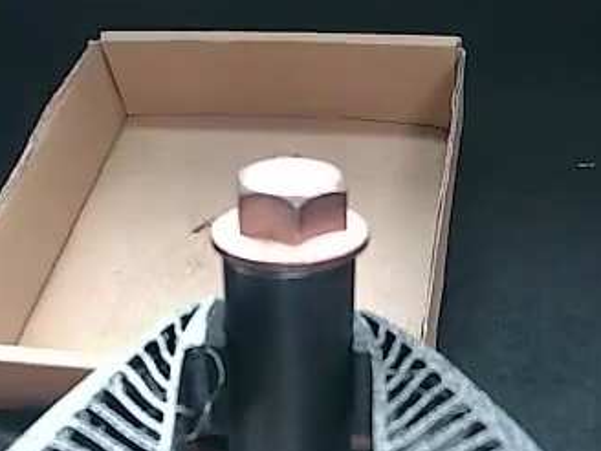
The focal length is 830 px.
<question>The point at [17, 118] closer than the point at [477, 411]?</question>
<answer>no</answer>
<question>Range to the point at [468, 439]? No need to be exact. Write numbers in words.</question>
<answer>ten centimetres</answer>
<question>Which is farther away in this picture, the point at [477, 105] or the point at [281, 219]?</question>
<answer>the point at [477, 105]</answer>
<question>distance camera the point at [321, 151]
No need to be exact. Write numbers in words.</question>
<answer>thirty-five centimetres</answer>
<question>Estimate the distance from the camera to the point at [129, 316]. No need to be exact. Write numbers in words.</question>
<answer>thirty-one centimetres</answer>
